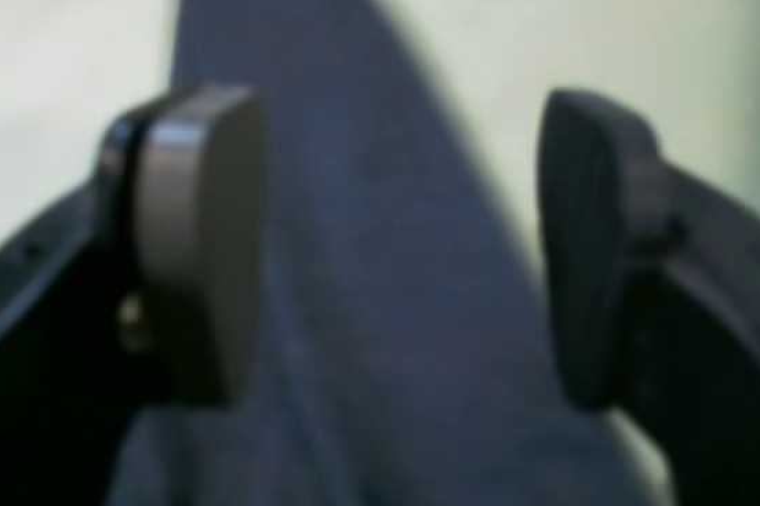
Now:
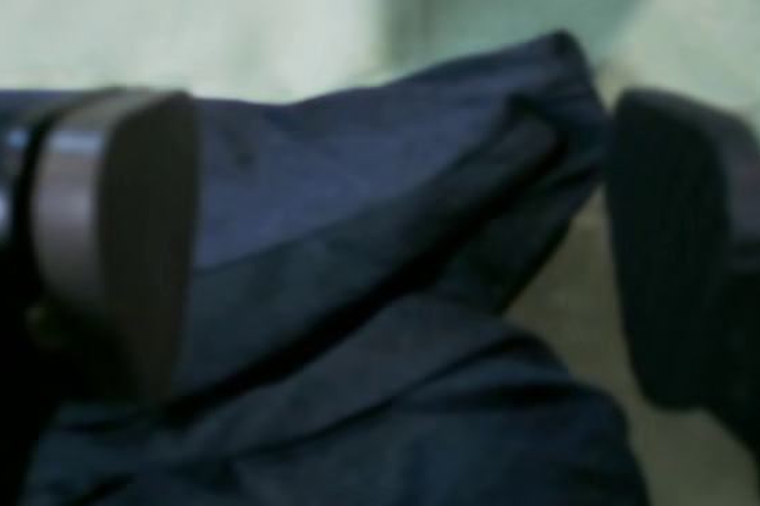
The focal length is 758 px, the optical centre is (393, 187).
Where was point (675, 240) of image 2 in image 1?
on the gripper
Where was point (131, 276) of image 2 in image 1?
on the gripper
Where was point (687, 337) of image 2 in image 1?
on the gripper
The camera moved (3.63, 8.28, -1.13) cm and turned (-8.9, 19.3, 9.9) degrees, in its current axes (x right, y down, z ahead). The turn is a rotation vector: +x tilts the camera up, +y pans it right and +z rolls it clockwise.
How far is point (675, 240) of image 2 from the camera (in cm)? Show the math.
Match in image 1: it moves with the camera, so can't triangulate
Depth by eye ≈ 8.6 cm
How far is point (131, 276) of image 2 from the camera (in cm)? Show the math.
Match in image 1: it moves with the camera, so can't triangulate
Depth by eye ≈ 8.1 cm
